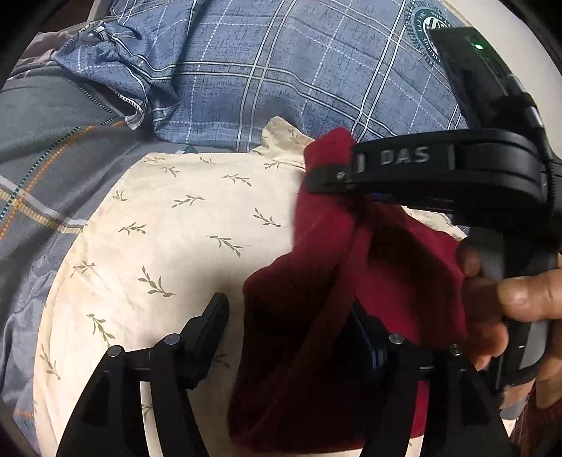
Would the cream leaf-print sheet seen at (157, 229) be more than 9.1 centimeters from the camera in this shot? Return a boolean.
True

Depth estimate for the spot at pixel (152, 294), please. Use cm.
Around 10.9 centimeters

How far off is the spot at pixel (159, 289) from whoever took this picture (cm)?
Around 11.2 centimeters

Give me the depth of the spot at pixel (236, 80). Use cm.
Around 20.8 centimeters

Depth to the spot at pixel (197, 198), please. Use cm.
Around 16.6 centimeters

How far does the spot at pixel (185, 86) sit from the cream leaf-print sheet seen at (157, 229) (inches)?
Around 8.2 inches

